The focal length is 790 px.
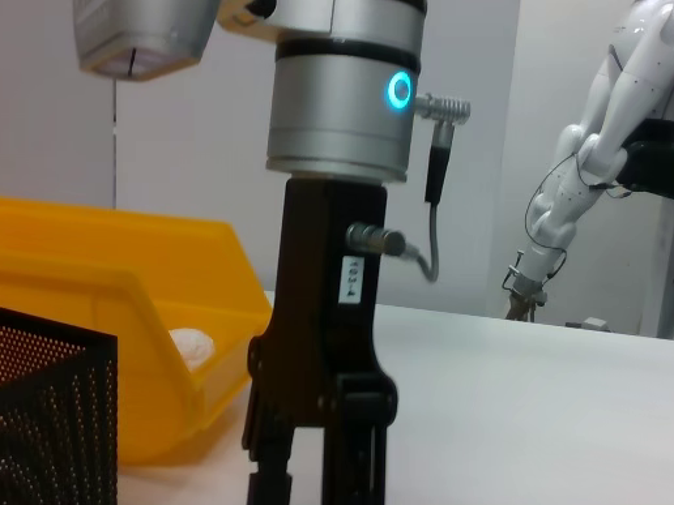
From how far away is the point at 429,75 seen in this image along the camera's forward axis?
2.578 ft

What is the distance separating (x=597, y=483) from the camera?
473 millimetres

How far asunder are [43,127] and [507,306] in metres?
1.75

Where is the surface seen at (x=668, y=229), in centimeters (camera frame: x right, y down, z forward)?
(84.5, -6.0, 206.0)

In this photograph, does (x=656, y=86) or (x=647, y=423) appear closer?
(x=647, y=423)

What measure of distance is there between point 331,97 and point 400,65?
0.091 feet

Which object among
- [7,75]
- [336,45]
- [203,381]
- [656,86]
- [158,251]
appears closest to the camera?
[336,45]

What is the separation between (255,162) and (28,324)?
0.49 meters

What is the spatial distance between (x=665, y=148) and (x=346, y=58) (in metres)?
1.80

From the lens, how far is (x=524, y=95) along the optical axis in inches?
97.88

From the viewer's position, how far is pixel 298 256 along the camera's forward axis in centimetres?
29.3

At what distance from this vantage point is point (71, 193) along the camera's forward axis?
2.803 ft

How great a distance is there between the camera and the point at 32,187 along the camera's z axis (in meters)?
0.86

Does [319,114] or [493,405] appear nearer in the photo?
[319,114]

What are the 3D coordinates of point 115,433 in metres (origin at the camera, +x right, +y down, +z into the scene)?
(-0.097, 0.080, 0.350)

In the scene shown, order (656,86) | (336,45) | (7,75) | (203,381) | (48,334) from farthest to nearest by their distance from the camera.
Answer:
1. (656,86)
2. (7,75)
3. (203,381)
4. (48,334)
5. (336,45)

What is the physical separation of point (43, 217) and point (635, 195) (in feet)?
7.03

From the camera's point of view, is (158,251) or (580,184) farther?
(580,184)

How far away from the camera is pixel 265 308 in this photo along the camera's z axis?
543 mm

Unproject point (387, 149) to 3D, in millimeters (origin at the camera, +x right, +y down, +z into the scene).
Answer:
(18, -37, 284)

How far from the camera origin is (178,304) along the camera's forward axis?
556 millimetres

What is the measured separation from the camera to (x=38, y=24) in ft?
2.67

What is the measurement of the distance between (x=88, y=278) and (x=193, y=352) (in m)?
0.11
